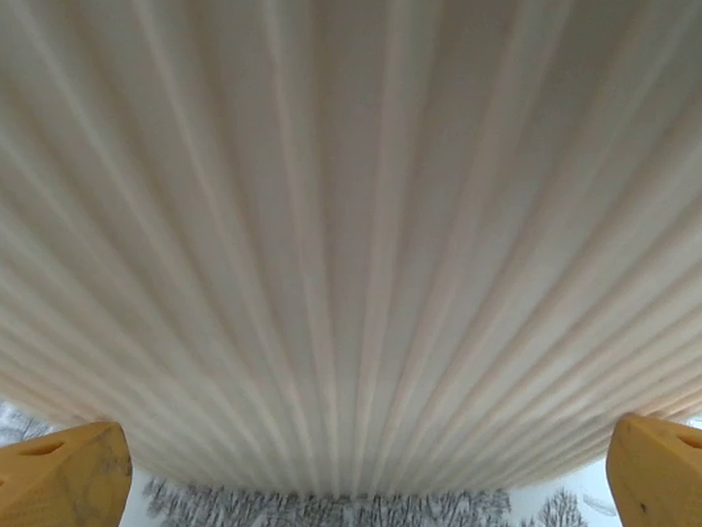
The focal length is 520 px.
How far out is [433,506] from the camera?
160 mm

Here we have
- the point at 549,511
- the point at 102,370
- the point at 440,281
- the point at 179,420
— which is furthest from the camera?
the point at 549,511

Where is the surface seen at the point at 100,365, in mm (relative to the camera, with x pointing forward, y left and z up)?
(81, 39, -16)

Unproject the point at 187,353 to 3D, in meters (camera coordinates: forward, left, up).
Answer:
(0.076, 0.024, -0.013)

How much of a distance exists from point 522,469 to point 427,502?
36 mm

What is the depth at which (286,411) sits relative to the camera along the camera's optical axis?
97mm

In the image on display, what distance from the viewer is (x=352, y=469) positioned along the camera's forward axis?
0.437 feet

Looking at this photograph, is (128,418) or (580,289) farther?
(128,418)

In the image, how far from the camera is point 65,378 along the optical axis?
85mm

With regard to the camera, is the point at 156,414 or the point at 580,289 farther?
the point at 156,414

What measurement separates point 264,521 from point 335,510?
0.85 inches

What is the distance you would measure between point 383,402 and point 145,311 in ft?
0.15

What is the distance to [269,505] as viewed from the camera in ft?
0.52

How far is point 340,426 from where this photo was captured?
0.341 feet

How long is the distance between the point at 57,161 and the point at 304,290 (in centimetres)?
2.9

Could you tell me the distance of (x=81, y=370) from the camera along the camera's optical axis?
0.08 m

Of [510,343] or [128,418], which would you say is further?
[128,418]

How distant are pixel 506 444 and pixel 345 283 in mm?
77

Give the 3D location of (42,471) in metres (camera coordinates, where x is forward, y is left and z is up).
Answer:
(0.074, 0.044, -0.029)

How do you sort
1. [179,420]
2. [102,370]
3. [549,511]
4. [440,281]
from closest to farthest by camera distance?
[440,281], [102,370], [179,420], [549,511]

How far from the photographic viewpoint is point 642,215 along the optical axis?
50mm

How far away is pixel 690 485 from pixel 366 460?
0.235ft

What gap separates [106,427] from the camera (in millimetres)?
89
